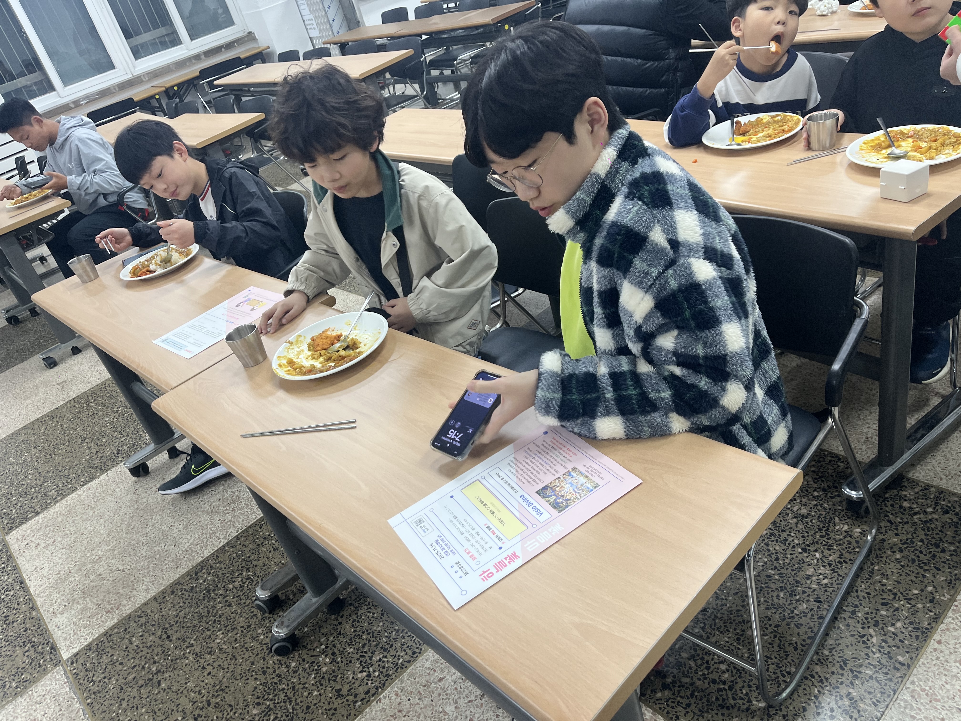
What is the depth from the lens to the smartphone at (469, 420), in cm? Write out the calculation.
Opposite edges: (498, 375), (446, 454)
True size parallel to the image plane ≈ 14.7 cm
Size in the image = √((498 - 446)² + (454 - 375)²) = 95 px
Focal length ≈ 720 px
Distance = focal length × true size / size in the image = 720 × 14.7 / 95 = 111.4 cm
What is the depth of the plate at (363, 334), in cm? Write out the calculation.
Opposite edges: (273, 370), (386, 321)
True size parallel to the image plane ≈ 25.7 cm
Size in the image = √((386 - 273)² + (370 - 321)²) = 123 px
Distance = focal length × true size / size in the image = 720 × 25.7 / 123 = 150.4 cm
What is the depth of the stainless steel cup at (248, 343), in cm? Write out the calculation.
Opposite edges: (237, 326), (257, 364)
True size parallel to the image plane ≈ 9.3 cm
Size in the image = √((257 - 237)² + (364 - 326)²) = 43 px
Distance = focal length × true size / size in the image = 720 × 9.3 / 43 = 155.7 cm
